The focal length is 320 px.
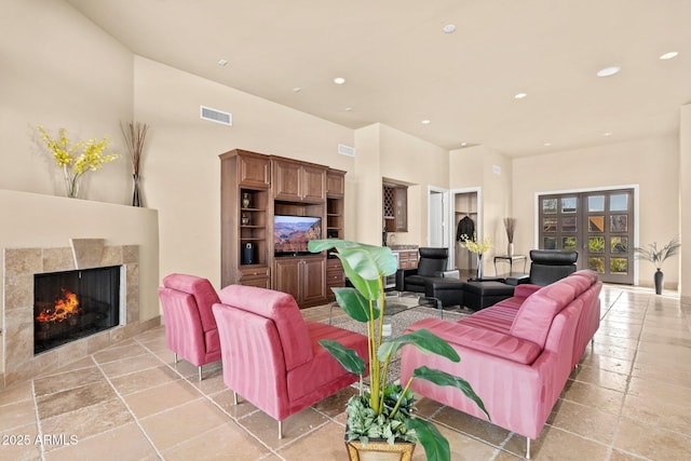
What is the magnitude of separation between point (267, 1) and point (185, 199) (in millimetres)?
2758

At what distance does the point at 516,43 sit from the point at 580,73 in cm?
144

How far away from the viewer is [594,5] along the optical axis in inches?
125

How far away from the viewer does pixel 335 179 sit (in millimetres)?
5965

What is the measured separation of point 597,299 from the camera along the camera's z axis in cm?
331

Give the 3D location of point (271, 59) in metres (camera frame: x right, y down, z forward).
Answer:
(-0.98, -2.26, 4.27)

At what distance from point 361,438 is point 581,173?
31.4 ft

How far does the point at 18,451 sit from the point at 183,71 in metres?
4.48

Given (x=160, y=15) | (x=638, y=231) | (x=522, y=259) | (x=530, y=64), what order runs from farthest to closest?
(x=522, y=259) > (x=638, y=231) > (x=530, y=64) > (x=160, y=15)

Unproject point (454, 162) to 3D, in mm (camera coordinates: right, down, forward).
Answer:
(2936, -1841, 8727)

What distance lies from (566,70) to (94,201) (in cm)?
616

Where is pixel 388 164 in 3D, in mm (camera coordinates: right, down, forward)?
(897, -1386, 6785)

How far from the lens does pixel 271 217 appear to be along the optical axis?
4.98m

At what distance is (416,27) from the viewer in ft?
11.6

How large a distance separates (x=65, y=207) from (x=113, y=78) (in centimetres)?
180

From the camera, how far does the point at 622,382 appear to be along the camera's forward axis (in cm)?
268

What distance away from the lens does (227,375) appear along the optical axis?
227 cm

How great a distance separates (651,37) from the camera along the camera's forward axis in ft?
12.0

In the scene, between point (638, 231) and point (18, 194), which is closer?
point (18, 194)

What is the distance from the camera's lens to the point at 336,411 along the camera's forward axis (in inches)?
88.2

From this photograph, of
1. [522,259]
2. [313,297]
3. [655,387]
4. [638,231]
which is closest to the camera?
[655,387]

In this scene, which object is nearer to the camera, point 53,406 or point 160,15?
point 53,406

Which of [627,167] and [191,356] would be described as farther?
[627,167]
